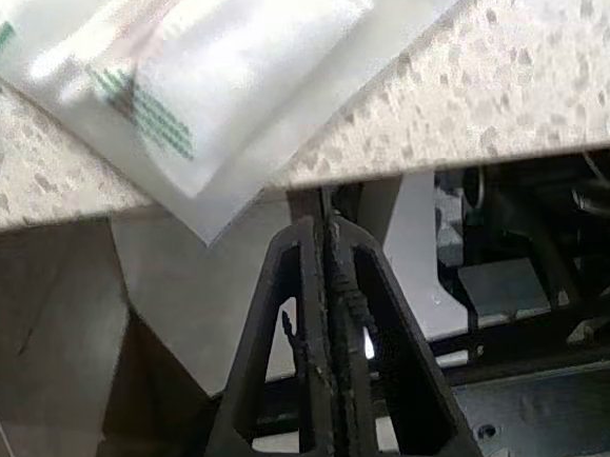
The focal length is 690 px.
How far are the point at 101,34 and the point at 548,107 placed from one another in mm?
103

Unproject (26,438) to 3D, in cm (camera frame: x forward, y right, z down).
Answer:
(63.5, -26.8, 20.2)

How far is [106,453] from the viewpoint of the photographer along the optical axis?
34.92 inches

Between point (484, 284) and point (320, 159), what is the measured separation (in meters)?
0.83

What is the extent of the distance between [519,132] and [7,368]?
1.909 feet

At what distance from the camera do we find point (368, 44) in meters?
0.15

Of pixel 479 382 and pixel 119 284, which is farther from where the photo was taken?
pixel 119 284

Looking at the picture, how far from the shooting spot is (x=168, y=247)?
3.710 feet

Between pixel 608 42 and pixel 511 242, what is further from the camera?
pixel 511 242

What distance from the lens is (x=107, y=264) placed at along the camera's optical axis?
1055 mm

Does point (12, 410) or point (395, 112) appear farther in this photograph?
point (12, 410)

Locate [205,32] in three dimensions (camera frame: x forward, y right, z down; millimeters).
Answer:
(145, -21, -40)

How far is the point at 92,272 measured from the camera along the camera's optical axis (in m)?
0.96

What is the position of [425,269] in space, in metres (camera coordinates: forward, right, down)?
(0.940, 0.160, 0.055)

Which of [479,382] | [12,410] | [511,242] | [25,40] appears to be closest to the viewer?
[25,40]

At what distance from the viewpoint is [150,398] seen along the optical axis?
118.5 cm

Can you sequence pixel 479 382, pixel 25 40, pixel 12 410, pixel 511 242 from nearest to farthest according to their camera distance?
pixel 25 40 → pixel 479 382 → pixel 12 410 → pixel 511 242

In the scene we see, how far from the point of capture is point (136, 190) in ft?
0.55

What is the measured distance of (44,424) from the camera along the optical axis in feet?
2.26

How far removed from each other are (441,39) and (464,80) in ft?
0.04

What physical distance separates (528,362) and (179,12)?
163mm

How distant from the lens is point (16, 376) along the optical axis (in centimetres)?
63.7

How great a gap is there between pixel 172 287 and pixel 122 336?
0.424ft
